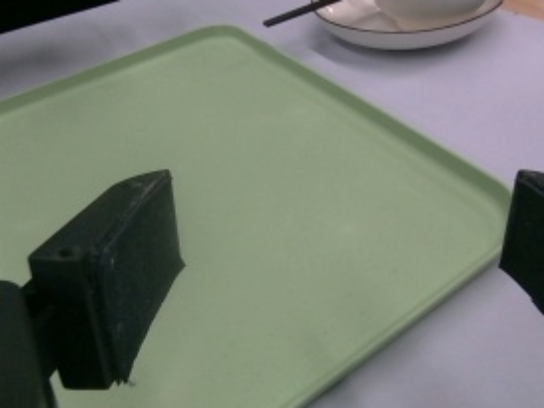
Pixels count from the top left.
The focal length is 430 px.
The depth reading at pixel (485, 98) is 31.1 cm.
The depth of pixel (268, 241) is 24.3 cm.
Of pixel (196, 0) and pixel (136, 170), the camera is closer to pixel (136, 170).
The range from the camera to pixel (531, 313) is 18.3 cm.
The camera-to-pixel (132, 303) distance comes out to 8.6 cm.
